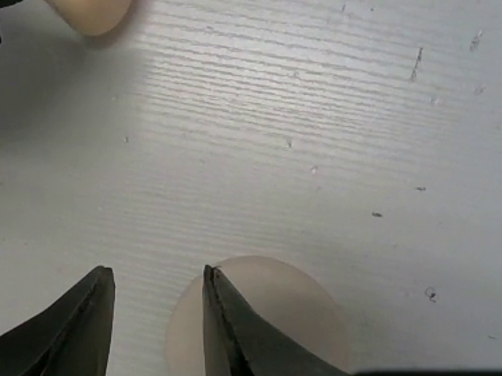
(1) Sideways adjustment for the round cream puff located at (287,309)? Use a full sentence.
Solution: Lining my fingers up with the round cream puff located at (287,309) takes a sideways move of 5.6 cm right.
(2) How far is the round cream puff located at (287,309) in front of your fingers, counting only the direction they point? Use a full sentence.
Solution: In the pointing direction, the distance still to close between the jaws and the round cream puff located at (287,309) is 4.1 cm.
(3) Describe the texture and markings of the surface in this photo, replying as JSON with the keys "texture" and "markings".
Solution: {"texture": "fine, roughly parallel grain-like lines", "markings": "scattered small dark nicks and specks"}
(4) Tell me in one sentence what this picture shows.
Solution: The picture shows dark gripper fingers above a pale, grained surface with two rounded beige objects partly in view.
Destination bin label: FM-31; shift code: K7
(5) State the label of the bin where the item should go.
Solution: The item should go in the bin labelled FM-31.
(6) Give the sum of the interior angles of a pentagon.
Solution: The interior angles of a pentagon add up to 540 degrees.
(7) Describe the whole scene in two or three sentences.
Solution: A pale, grained surface with small dark marks fills most of the view. A rounded beige object lies at the bottom, partly behind dark gripper fingers, and another rounded tan object is cut off at the top left. A blurry black shape runs along the bottom right edge.
